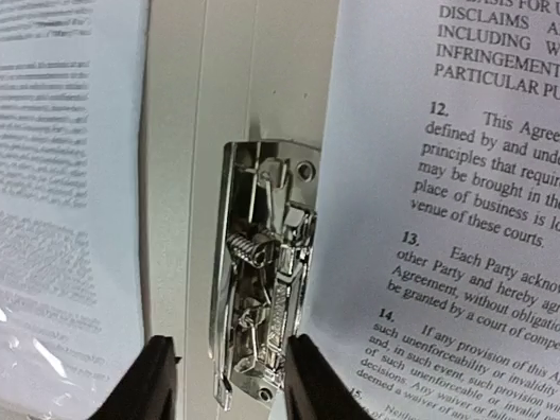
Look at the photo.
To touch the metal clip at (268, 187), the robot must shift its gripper 1.1 cm to the right, 3.5 cm up and 3.2 cm forward.
